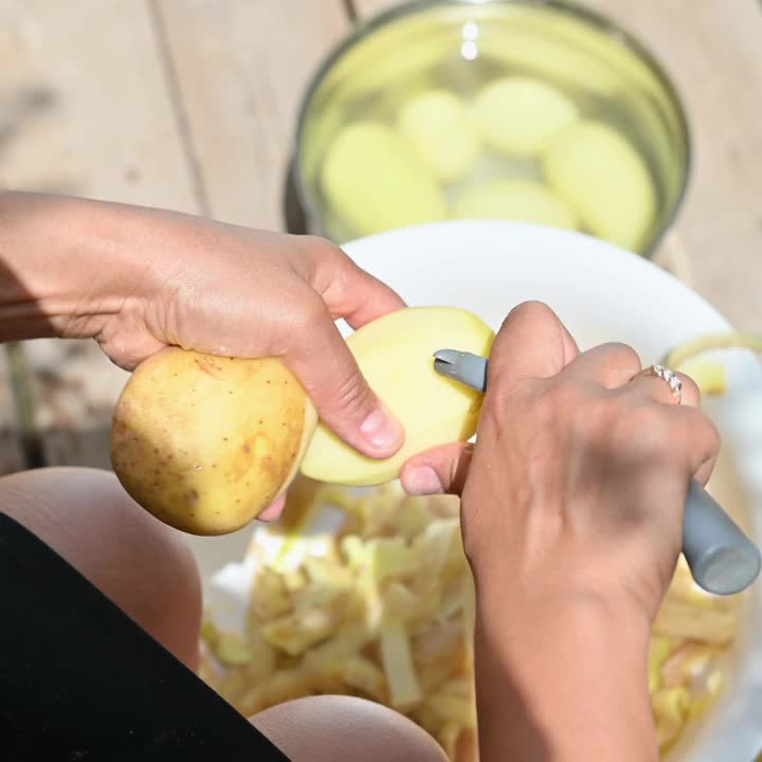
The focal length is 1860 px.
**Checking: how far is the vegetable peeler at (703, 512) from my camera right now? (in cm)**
about 68.9cm

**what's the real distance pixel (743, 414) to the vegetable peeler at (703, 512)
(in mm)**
about 168mm

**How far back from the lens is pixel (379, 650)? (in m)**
about 0.925m

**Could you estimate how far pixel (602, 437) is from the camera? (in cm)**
about 70.7cm

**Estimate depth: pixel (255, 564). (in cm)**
about 96.2cm

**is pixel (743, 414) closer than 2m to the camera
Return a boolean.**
true

